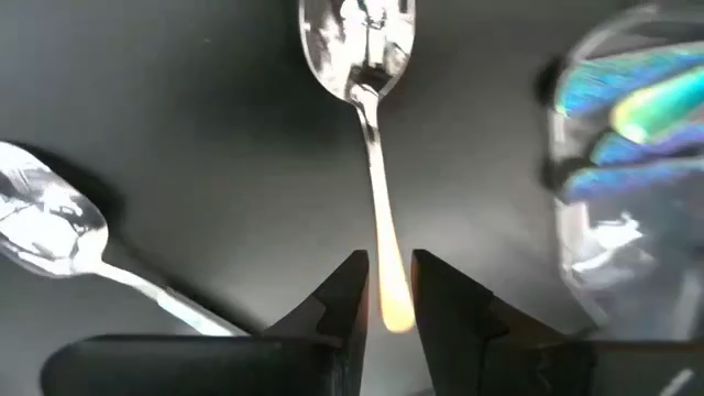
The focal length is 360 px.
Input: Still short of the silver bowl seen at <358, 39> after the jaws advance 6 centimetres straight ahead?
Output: no
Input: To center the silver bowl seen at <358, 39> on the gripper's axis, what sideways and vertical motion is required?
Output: left 0.9 centimetres; up 6.5 centimetres
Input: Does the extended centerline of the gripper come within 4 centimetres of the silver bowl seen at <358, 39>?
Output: no
